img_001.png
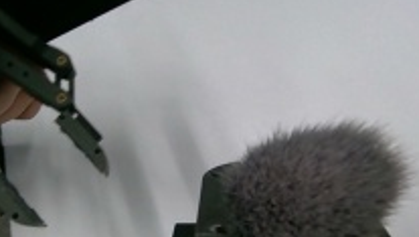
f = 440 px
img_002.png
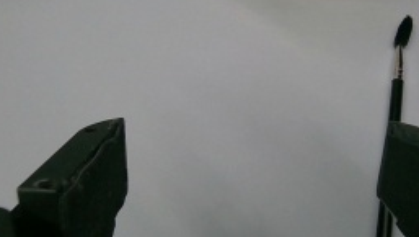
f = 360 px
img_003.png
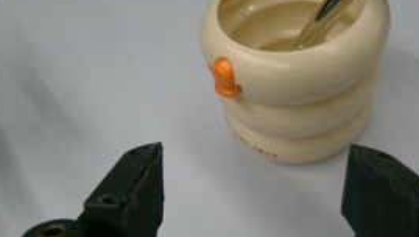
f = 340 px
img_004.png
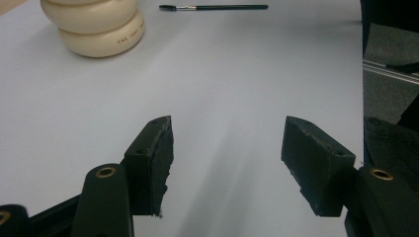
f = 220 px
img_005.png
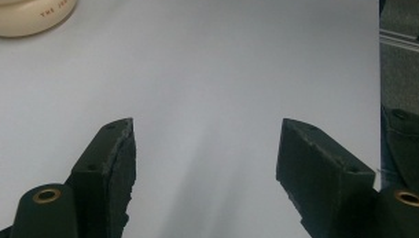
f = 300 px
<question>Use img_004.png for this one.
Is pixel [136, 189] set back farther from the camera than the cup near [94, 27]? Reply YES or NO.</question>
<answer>NO.</answer>
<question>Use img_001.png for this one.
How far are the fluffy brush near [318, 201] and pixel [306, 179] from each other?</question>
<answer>0.2 in.</answer>
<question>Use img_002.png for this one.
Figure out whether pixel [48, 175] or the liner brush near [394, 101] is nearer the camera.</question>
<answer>Pixel [48, 175].</answer>
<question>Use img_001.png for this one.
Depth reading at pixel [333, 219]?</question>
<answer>2.7 in.</answer>
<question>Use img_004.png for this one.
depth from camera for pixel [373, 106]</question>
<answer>35.3 in.</answer>
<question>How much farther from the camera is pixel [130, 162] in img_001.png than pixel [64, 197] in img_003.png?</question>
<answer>4.0 in.</answer>
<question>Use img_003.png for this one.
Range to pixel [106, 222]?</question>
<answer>2.7 in.</answer>
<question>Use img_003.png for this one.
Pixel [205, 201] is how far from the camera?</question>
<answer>9.3 in.</answer>
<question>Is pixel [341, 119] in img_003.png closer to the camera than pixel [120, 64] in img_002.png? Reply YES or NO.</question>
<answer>YES.</answer>
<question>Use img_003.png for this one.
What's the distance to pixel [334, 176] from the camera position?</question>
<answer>8.7 in.</answer>
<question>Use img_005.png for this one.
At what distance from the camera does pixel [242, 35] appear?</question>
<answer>10.9 in.</answer>
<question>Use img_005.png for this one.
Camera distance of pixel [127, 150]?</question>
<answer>3.6 in.</answer>
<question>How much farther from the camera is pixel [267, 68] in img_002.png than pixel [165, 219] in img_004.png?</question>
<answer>1.6 in.</answer>
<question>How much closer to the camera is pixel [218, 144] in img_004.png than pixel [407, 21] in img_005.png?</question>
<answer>37.9 in.</answer>
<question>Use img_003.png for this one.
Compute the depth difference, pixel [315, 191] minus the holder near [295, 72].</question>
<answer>2.2 in.</answer>
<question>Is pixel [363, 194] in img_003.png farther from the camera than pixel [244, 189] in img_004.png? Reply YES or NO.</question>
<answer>NO.</answer>
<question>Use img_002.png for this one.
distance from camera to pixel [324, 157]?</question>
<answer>6.6 in.</answer>
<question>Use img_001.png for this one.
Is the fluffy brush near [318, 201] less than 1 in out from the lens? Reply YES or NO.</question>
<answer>NO.</answer>
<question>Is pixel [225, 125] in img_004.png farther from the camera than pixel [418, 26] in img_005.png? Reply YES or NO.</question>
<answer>NO.</answer>
